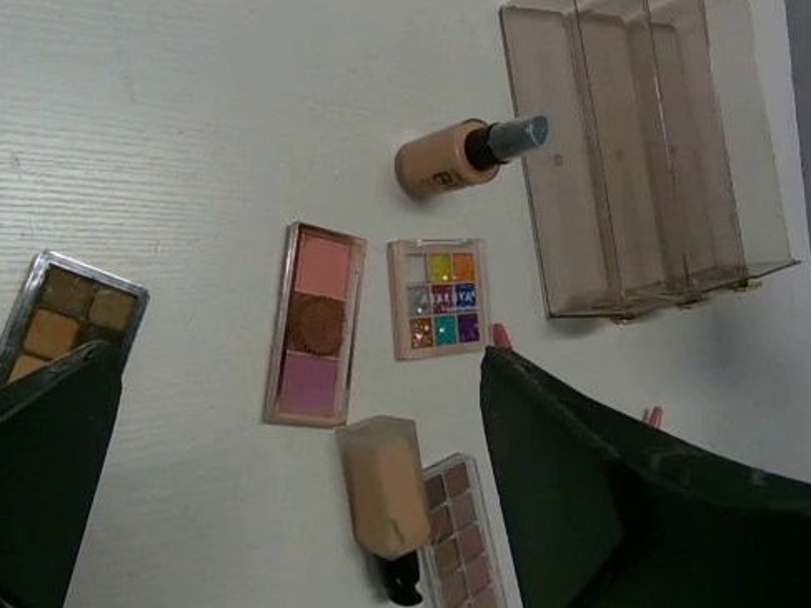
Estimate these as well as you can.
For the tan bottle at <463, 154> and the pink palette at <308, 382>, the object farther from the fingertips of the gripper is the tan bottle.
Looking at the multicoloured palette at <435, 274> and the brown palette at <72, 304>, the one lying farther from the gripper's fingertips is the multicoloured palette.
